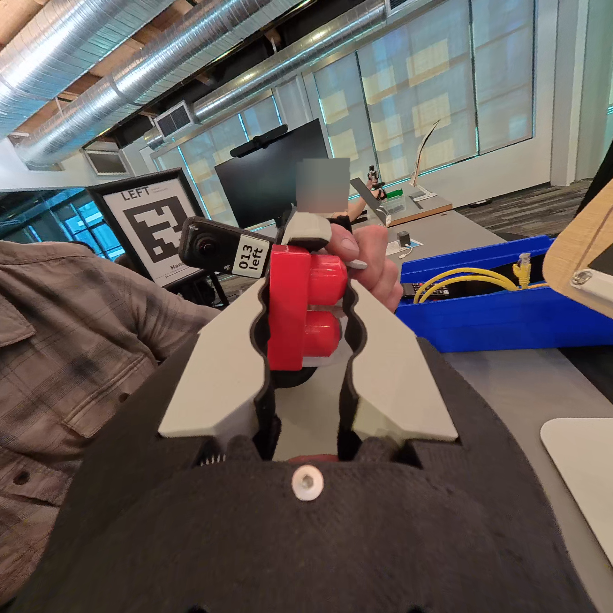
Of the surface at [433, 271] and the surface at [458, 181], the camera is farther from the surface at [458, 181].
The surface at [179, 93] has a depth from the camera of 14 feet.
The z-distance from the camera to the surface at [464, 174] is 14 feet.
